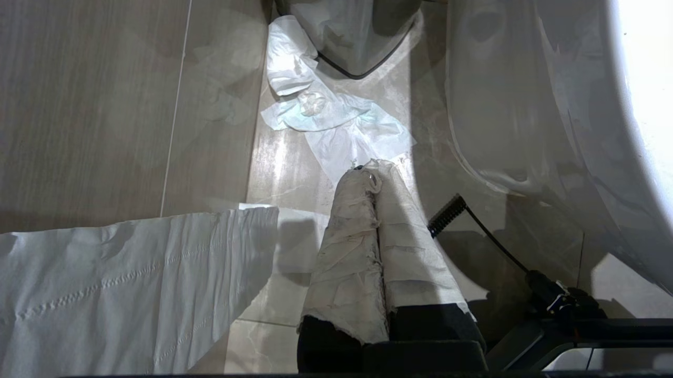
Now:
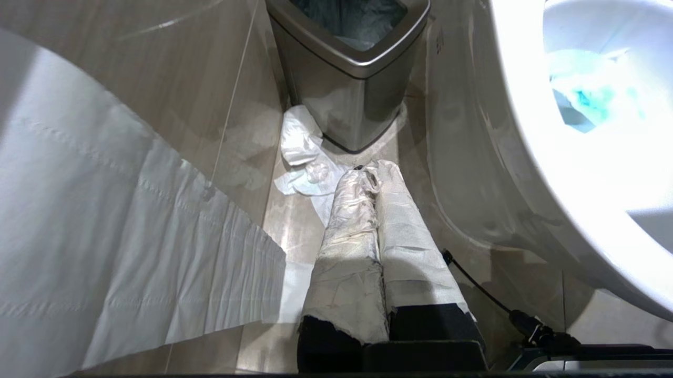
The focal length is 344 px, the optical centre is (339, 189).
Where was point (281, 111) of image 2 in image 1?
[264, 22]
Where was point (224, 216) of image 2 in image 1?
[161, 241]
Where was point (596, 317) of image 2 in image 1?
[613, 268]
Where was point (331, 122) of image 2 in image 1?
[328, 37]
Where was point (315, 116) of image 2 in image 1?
[307, 29]
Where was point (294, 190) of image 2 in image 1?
[285, 125]
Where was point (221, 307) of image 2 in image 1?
[176, 350]
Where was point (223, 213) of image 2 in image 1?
[157, 240]
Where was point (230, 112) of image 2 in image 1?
[188, 34]
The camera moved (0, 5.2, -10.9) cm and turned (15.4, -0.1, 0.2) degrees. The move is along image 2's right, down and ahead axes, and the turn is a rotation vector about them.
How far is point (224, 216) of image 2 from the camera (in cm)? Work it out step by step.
Same point in image 1: (161, 241)
Lens distortion: small
Without the rotation = (161, 241) rotated by (-15.4, 0.1, -0.2) degrees = (147, 343)
Disparity in y = 343 - 216 = 127 px
Pixels from centre = 343 - 189 = 154 px
Depth = (focal length * move down - pixels from centre * move ahead) / disparity = (344 * 5.2 - 154 * (-10.9)) / 127 = (1788.8 - (-1678.6)) / 127 = 3467.4 / 127 = 27.3 cm
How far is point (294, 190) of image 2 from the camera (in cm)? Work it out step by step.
Same point in image 1: (285, 125)
Lens distortion: small
Without the rotation = (285, 125) rotated by (-15.4, 0.1, -0.2) degrees = (286, 218)
Disparity in y = 218 - 190 = 28 px
Pixels from centre = 218 - 189 = 29 px
Depth = (focal length * move down - pixels from centre * move ahead) / disparity = (344 * 5.2 - 29 * (-10.9)) / 28 = (1788.8 - (-316.1)) / 28 = 2104.9 / 28 = 75.2 cm
